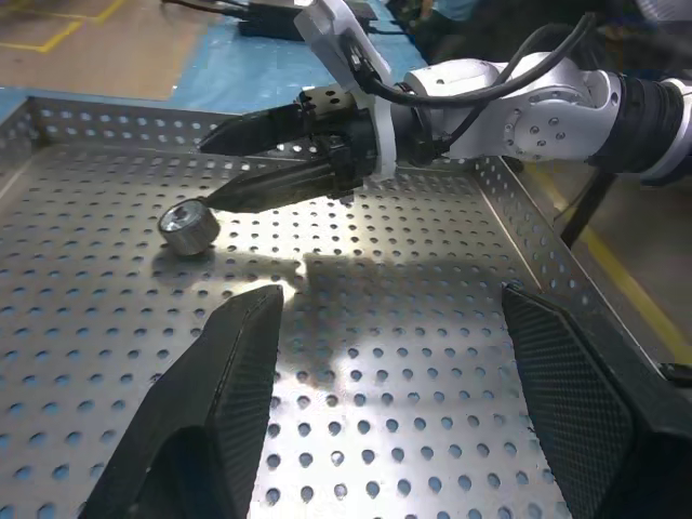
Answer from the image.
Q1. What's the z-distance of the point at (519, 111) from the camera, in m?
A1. 0.256 m

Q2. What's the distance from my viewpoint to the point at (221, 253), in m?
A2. 0.299 m

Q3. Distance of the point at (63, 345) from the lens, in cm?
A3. 23.0 cm

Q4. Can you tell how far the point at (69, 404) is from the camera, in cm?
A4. 20.7 cm

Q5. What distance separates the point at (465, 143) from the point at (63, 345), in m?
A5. 0.266 m

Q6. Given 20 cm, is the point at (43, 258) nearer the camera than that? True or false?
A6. False

